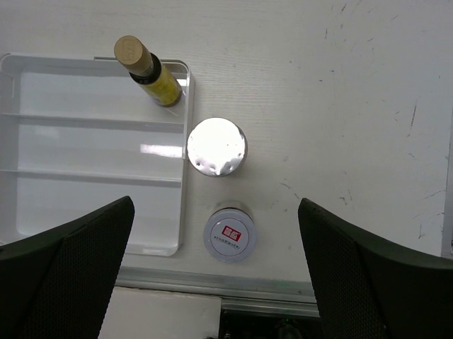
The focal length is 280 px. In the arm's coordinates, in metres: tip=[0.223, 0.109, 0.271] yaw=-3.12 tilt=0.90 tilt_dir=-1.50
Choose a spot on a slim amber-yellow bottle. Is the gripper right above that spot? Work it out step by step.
Slim amber-yellow bottle: at (148, 72)
Going straight down, the gripper lands at: (234, 186)
Gap right in the image ≈ -0.083 m
Gap up in the image ≈ 0.123 m
Image right, in the arm's axes = (cos(yaw), sin(yaw)) = (cos(-3.12), sin(-3.12)) = (-1.000, -0.022)
Image up, in the arm's axes = (-sin(yaw), cos(yaw)) = (0.022, -1.000)
Move = gap right · image right + gap up · image up = -0.083 · (-1.000, -0.022) + 0.123 · (0.022, -1.000) = (0.086, -0.121) m
Goal = tip + move = (0.223, 0.109) + (0.086, -0.121) = (0.309, -0.012) m
Length of the move = √(0.086² + (-0.121)²) = 0.148 m
Lined up (within 0.02 m)? 0.148 ≥ 0.02, so no
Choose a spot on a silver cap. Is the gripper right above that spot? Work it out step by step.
Silver cap: at (216, 143)
Going straight down, the gripper lands at: (234, 186)
Gap right in the image ≈ -0.011 m
Gap up in the image ≈ 0.047 m
Image right, in the arm's axes = (cos(yaw), sin(yaw)) = (cos(-3.12), sin(-3.12)) = (-1.000, -0.022)
Image up, in the arm's axes = (-sin(yaw), cos(yaw)) = (0.022, -1.000)
Move = gap right · image right + gap up · image up = -0.011 · (-1.000, -0.022) + 0.047 · (0.022, -1.000) = (0.012, -0.047) m
Goal = tip + move = (0.223, 0.109) + (0.012, -0.047) = (0.235, 0.062) m
Length of the move = √(0.012² + (-0.047)²) = 0.049 m
Lined up (within 0.02 m)? 0.049 ≥ 0.02, so no
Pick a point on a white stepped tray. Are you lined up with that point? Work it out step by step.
White stepped tray: at (87, 141)
Going straight down, the gripper lands at: (234, 186)
Gap right in the image ≈ -0.220 m
Gap up in the image ≈ 0.067 m
Image right, in the arm's axes = (cos(yaw), sin(yaw)) = (cos(-3.12), sin(-3.12)) = (-1.000, -0.022)
Image up, in the arm's axes = (-sin(yaw), cos(yaw)) = (0.022, -1.000)
Move = gap right · image right + gap up · image up = -0.220 · (-1.000, -0.022) + 0.067 · (0.022, -1.000) = (0.221, -0.062) m
Goal = tip + move = (0.223, 0.109) + (0.221, -0.062) = (0.444, 0.047) m
Length of the move = √(0.221² + (-0.062)²) = 0.230 m
Lined up (within 0.02 m)? 0.230 ≥ 0.02, so no
